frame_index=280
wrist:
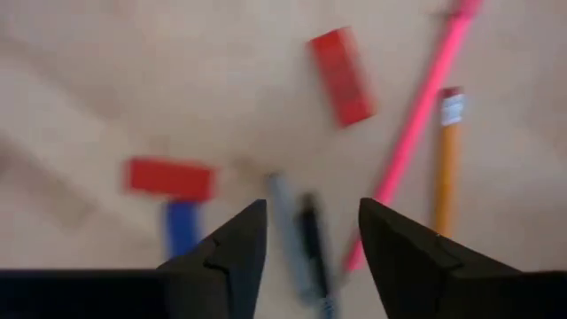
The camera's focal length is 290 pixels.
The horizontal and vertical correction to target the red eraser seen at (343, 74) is 2 cm right and 4 cm up.
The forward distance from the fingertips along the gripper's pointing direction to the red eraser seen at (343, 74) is 7 cm.
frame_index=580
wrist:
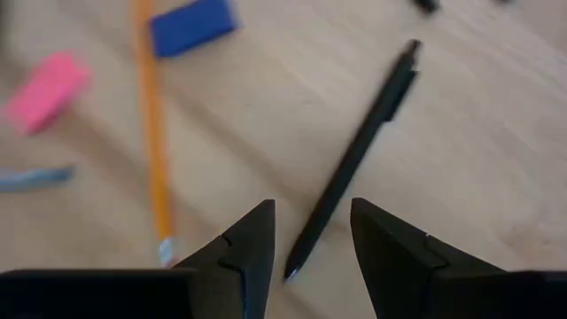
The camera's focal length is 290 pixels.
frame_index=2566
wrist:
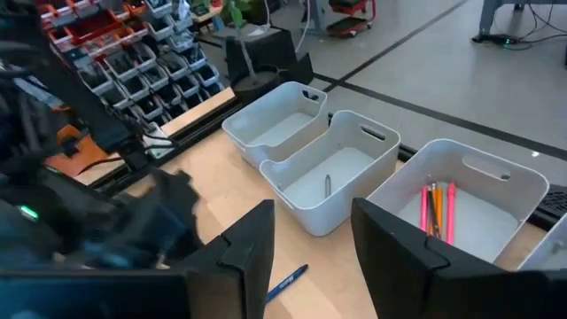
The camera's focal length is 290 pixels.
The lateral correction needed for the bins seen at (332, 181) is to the right.
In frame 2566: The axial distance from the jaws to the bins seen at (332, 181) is 36 cm.
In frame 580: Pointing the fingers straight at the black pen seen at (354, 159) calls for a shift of 3 cm right and 0 cm up.
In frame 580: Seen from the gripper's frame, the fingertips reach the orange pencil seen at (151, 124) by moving 9 cm left, 2 cm up and 7 cm forward.
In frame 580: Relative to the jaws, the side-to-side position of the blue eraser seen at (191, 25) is 6 cm left.
